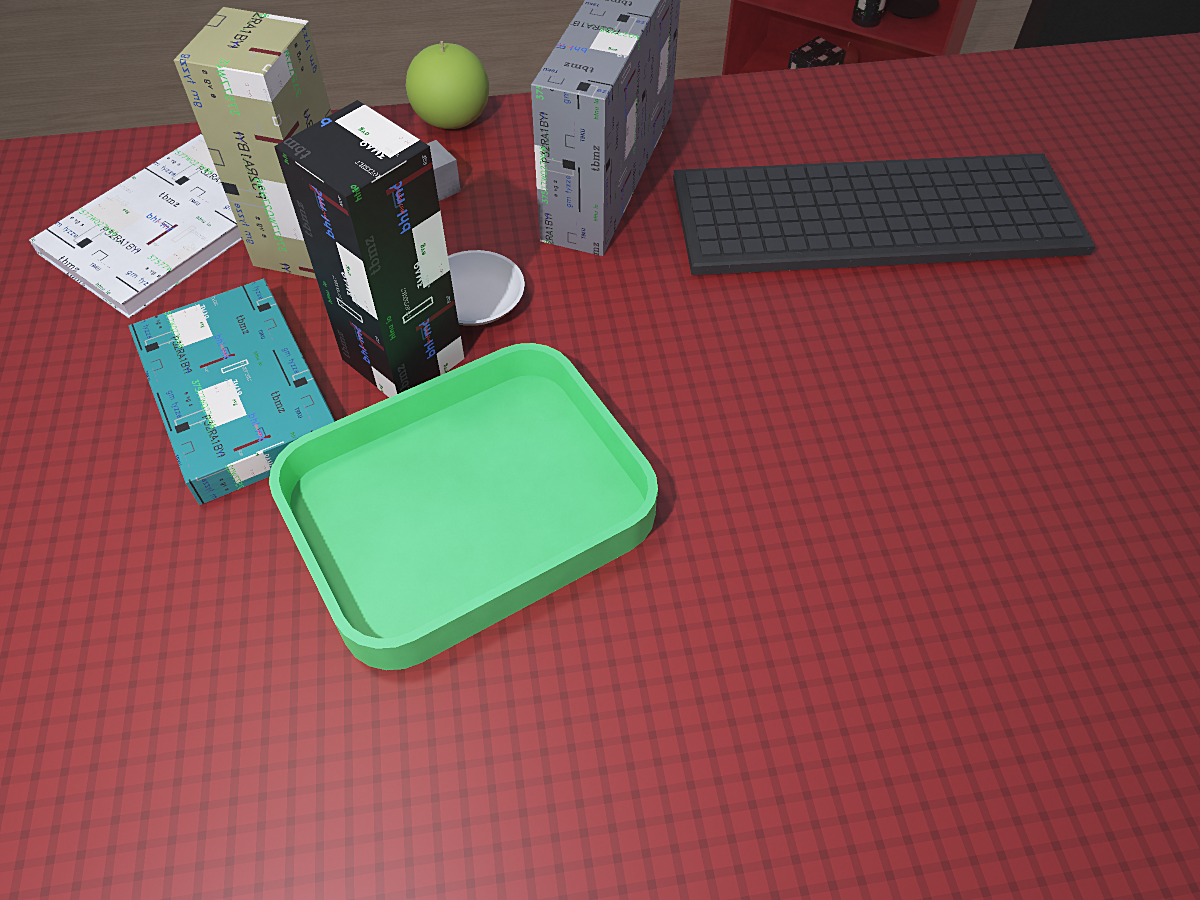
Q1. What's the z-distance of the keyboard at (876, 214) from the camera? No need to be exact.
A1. 86 cm.

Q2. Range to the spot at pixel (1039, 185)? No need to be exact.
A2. 88 cm.

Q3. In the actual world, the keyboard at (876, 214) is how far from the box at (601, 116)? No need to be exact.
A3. 28 cm.

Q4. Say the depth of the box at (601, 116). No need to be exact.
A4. 73 cm.

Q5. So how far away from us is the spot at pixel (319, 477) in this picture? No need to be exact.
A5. 70 cm.

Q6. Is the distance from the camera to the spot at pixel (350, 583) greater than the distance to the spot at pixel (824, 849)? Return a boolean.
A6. True

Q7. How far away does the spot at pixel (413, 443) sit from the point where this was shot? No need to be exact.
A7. 72 cm.

